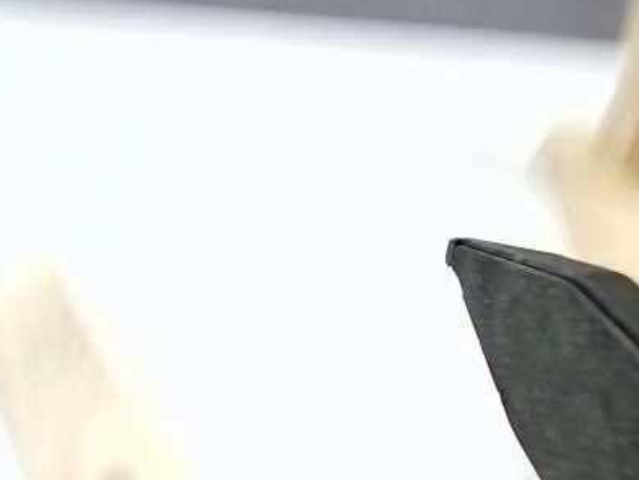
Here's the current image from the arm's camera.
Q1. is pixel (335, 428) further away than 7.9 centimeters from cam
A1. Yes.

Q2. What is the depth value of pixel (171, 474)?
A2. Approx. 13.3 centimeters.

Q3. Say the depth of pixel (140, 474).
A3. Approx. 13.1 centimeters.

